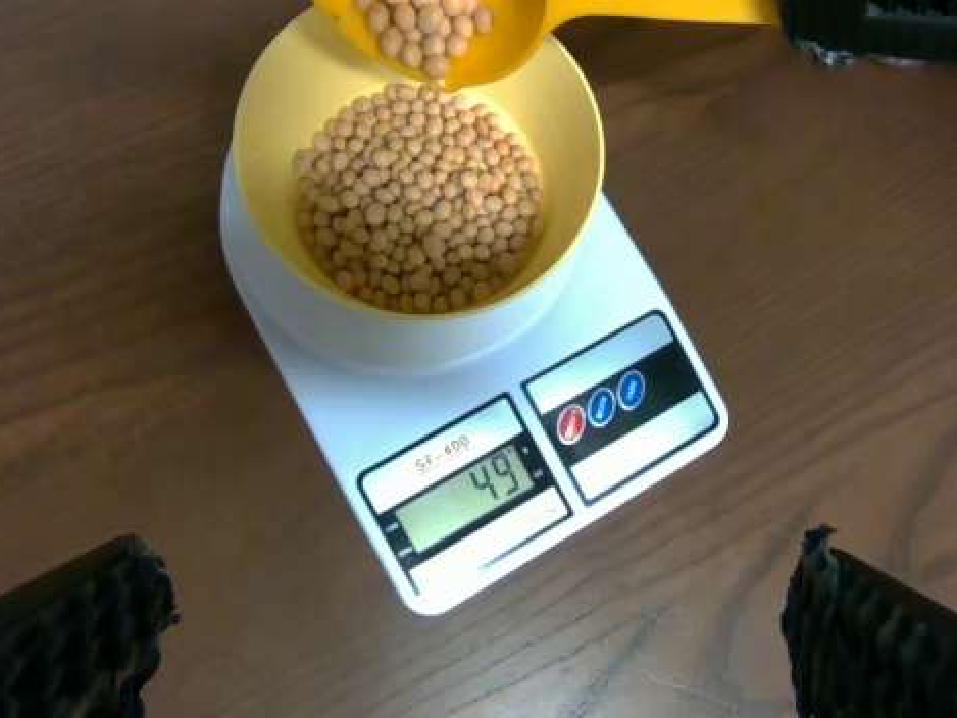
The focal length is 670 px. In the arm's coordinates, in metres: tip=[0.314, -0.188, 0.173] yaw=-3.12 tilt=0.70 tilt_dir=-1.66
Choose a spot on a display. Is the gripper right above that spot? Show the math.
Display: at (478, 480)
Where the gripper would land: (437, 541)
Offset right in the image ≈ 0.015 m
Offset up in the image ≈ 0.023 m
Image right, in the arm's axes = (cos(yaw), sin(yaw)) = (cos(-3.12), sin(-3.12)) = (-1.000, -0.022)
Image up, in the arm's axes = (-sin(yaw), cos(yaw)) = (0.022, -1.000)
Move = offset right × image right + offset up × image up = 0.015 × (-1.000, -0.022) + 0.023 × (0.022, -1.000) = (-0.014, -0.023) m
Target = tip + move = (0.314, -0.188) + (-0.014, -0.023) = (0.300, -0.211) m
Length of the move = √((-0.014)² + (-0.023)²) = 0.027 m
Lined up (within 0.02 m)? 0.027 ≥ 0.02, so no
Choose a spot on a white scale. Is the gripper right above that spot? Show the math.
White scale: at (643, 392)
Where the gripper would land: (437, 541)
Offset right in the image ≈ 0.082 m
Offset up in the image ≈ 0.058 m
Image right, in the arm's axes = (cos(yaw), sin(yaw)) = (cos(-3.12), sin(-3.12)) = (-1.000, -0.022)
Image up, in the arm's axes = (-sin(yaw), cos(yaw)) = (0.022, -1.000)
Move = offset right × image right + offset up × image up = 0.082 × (-1.000, -0.022) + 0.058 × (0.022, -1.000) = (-0.081, -0.060) m
Target = tip + move = (0.314, -0.188) + (-0.081, -0.060) = (0.233, -0.248) m
Length of the move = √((-0.081)² + (-0.060)²) = 0.101 m
Lined up (within 0.02 m)? 0.101 ≥ 0.02, so no
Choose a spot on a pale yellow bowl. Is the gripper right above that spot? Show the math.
Pale yellow bowl: at (266, 107)
Where the gripper would land: (437, 541)
Offset right in the image ≈ -0.061 m
Offset up in the image ≈ 0.138 m
Image right, in the arm's axes = (cos(yaw), sin(yaw)) = (cos(-3.12), sin(-3.12)) = (-1.000, -0.022)
Image up, in the arm's axes = (-sin(yaw), cos(yaw)) = (0.022, -1.000)
Move = offset right × image right + offset up × image up = -0.061 × (-1.000, -0.022) + 0.138 × (0.022, -1.000) = (0.064, -0.137) m
Target = tip + move = (0.314, -0.188) + (0.064, -0.137) = (0.378, -0.325) m
Length of the move = √(0.064² + (-0.137)²) = 0.151 m
Lined up (within 0.02 m)? 0.151 ≥ 0.02, so no
